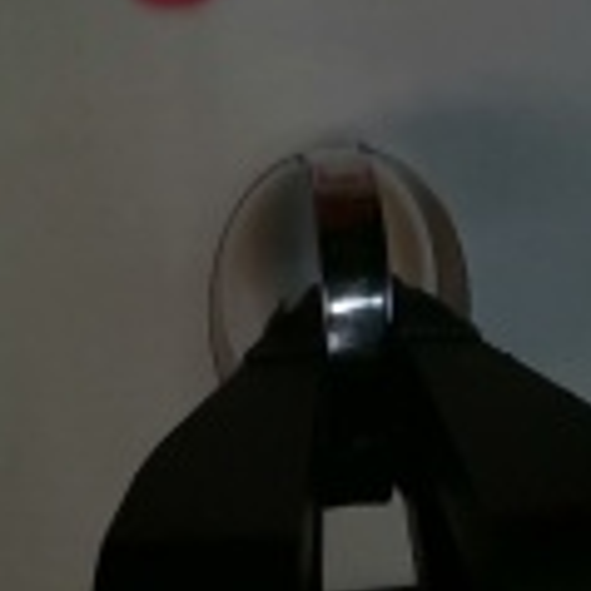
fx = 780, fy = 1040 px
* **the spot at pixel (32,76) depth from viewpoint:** 196 mm
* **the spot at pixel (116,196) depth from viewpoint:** 200 mm
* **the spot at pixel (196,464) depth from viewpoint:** 86 mm
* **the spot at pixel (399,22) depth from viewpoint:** 190 mm
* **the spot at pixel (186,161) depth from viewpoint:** 198 mm
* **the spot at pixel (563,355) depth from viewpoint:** 202 mm
